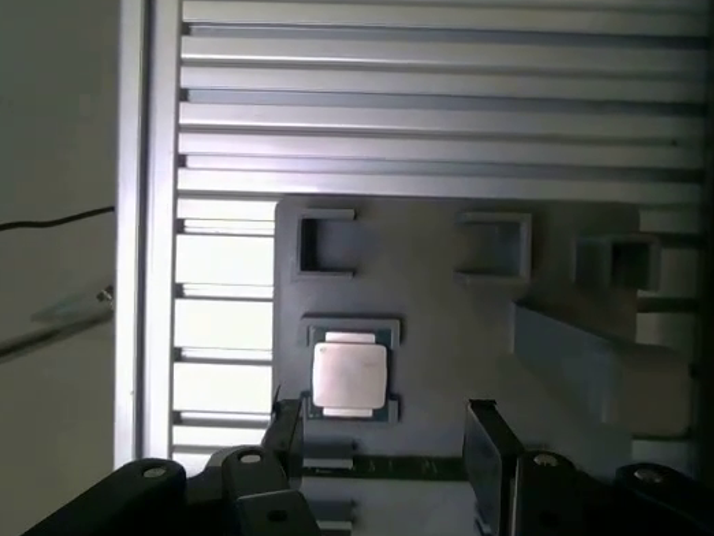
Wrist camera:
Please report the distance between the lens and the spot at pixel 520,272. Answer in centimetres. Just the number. 28.5
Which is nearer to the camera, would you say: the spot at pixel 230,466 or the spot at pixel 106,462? spot at pixel 230,466
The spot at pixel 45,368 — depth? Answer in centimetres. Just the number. 116.4
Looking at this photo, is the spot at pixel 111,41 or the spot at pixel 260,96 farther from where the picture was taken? spot at pixel 111,41
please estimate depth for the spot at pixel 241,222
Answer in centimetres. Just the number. 32.8
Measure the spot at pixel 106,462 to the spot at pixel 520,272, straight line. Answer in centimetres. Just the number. 117.7
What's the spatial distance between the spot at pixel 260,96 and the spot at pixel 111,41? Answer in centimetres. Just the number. 102.4
